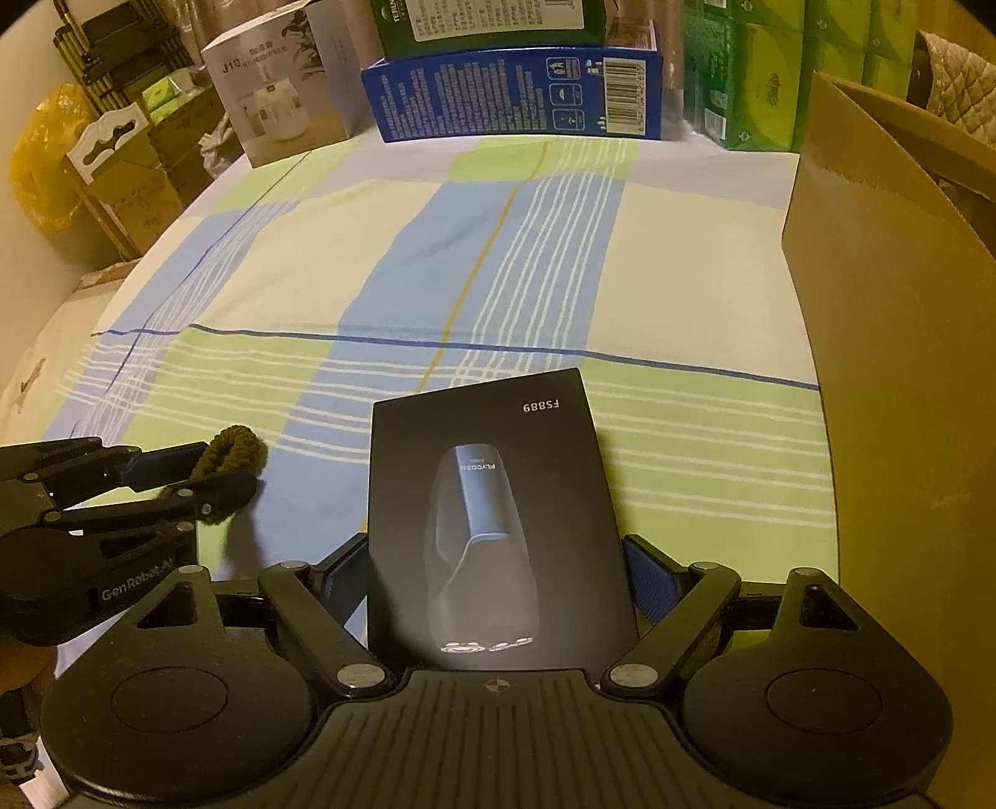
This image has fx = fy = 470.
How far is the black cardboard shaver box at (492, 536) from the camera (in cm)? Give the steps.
Physical span ≈ 6.7 cm
Edges: (371, 555), (614, 518)
Apparent span = sqrt((614 - 371)^2 + (555 - 518)^2) = 246 px
Distance = focal length * physical span / apparent span = 470 * 6.7 / 246 = 12.8 cm
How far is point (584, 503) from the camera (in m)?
0.12
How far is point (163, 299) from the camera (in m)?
0.33
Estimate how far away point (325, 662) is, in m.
0.06
